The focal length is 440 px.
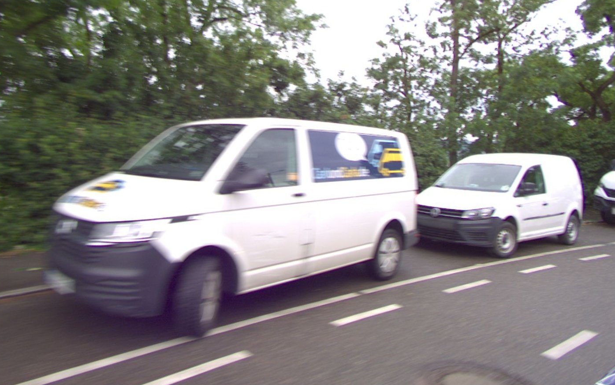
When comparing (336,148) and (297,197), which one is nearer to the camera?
(297,197)

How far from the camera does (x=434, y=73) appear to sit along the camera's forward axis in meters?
17.8

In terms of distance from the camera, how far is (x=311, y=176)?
4.70 m

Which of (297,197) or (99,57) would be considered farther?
(99,57)

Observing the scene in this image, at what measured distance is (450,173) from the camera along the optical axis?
9458 millimetres

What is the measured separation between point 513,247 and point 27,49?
8.88m

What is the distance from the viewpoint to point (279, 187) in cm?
433

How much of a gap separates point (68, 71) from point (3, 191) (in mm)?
2498

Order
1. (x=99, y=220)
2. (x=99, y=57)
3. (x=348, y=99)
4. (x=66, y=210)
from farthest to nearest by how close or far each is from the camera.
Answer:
(x=348, y=99) → (x=99, y=57) → (x=66, y=210) → (x=99, y=220)

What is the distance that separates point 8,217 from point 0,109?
1727 millimetres

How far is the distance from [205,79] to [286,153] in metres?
5.83

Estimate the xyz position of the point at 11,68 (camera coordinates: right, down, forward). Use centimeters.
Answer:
(-505, -204, 687)

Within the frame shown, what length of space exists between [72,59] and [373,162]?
19.5 ft

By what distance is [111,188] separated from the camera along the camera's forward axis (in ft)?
12.1

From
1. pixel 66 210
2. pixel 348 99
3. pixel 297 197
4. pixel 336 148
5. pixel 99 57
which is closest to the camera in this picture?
pixel 66 210

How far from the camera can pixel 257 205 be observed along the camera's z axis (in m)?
4.13

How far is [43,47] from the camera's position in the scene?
665 cm

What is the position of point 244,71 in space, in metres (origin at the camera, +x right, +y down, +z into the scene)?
(-1.63, -2.96, 10.91)

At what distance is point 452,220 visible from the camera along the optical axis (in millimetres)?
7718

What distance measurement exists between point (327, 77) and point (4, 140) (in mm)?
8572

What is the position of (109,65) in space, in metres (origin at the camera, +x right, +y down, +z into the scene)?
(-3.43, -2.12, 7.15)

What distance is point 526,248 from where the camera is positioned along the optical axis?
8622 mm

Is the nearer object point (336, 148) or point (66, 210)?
point (66, 210)
